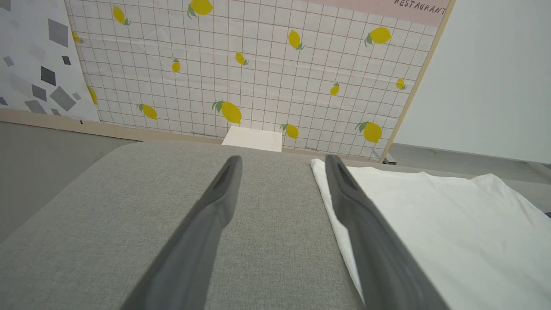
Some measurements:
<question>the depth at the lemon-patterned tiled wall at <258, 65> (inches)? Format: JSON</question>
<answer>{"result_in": 30.3}</answer>
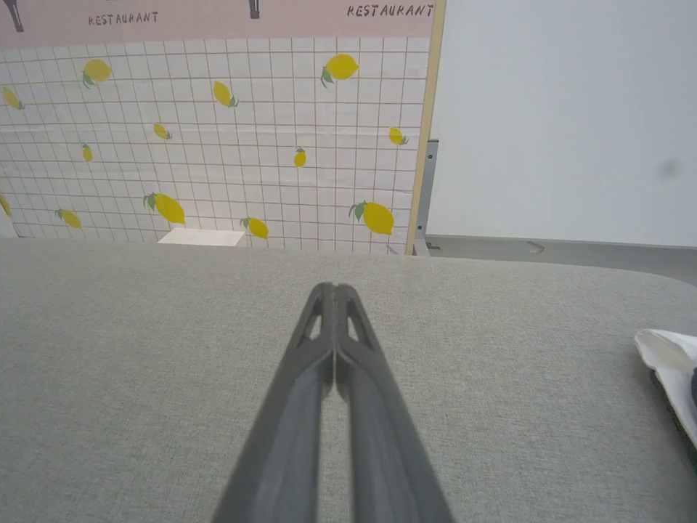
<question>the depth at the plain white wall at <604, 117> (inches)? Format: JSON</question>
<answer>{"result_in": 37.3}</answer>
